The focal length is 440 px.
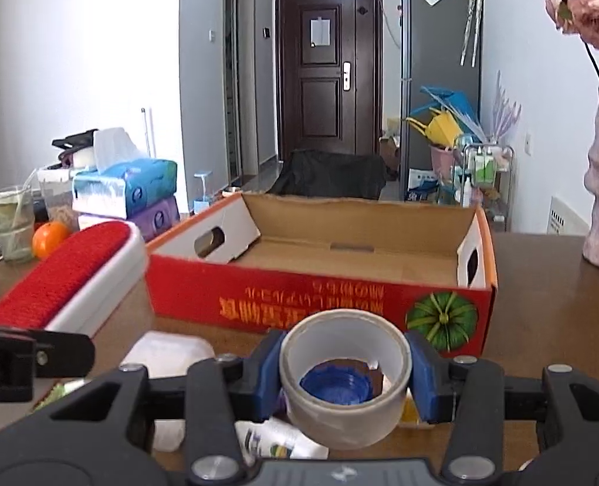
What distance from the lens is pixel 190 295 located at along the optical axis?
40.2 cm

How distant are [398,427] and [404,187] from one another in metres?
2.869

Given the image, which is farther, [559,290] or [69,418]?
[559,290]

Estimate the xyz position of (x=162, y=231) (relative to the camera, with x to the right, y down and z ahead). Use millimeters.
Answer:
(-198, -16, 610)

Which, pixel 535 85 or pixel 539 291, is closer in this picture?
pixel 539 291

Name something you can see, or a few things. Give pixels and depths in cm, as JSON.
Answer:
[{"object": "small bottle", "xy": [280, 444], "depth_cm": 23.6}, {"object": "grey tape roll", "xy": [345, 377], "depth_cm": 30.5}]

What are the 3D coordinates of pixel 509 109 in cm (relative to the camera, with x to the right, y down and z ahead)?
(104.0, -67.2, 193.8)

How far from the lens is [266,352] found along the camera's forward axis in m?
0.117

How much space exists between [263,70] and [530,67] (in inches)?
123.49

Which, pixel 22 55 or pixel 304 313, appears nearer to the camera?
pixel 304 313

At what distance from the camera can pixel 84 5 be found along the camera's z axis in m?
2.534

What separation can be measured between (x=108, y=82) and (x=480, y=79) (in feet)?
8.421

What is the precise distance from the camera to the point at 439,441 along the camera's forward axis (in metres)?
0.257

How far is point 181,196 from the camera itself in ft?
9.595

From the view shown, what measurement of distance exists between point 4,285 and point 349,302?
0.474 m

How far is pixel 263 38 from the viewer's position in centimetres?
414.8

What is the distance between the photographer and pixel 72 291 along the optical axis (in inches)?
6.79

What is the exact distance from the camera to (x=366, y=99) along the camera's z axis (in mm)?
4462
